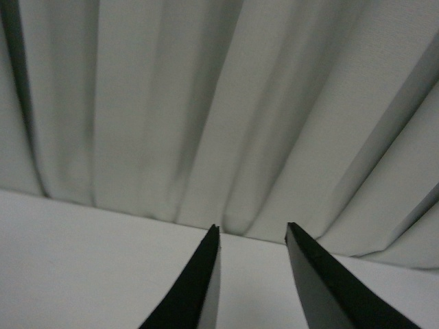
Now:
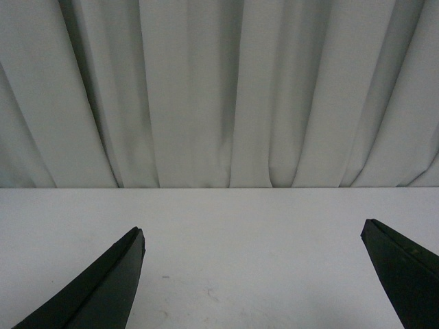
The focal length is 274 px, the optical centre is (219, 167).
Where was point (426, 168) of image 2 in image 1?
[383, 249]
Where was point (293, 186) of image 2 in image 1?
[245, 236]
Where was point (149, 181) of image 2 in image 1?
[83, 199]
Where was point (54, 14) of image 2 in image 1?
out of view
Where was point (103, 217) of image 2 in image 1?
[9, 236]
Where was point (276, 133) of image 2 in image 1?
[238, 183]
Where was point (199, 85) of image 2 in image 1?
[160, 112]
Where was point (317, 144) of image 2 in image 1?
[281, 204]
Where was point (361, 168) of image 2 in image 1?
[320, 234]
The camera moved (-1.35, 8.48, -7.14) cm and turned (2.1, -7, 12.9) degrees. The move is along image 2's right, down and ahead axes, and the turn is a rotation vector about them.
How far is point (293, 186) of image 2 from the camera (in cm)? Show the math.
Same point in image 1: (245, 236)
Lens distortion: small
With the camera's turn undone = (245, 236) rotated by (-2.1, 7, -12.9) degrees = (296, 237)
Disparity in y = 237 - 186 = 51 px
Pixels from centre = 237 - 167 = 70 px
Depth = (focal length · move down - pixels from centre · move ahead) / disparity = (274 · 8.48 - 70 · (-7.14)) / 51 = (2323.52 - (-499.8)) / 51 = 2823.32 / 51 = 55.4 cm
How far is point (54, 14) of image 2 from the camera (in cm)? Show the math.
Same point in image 1: out of view, so can't triangulate
Depth ≈ 37.2 cm
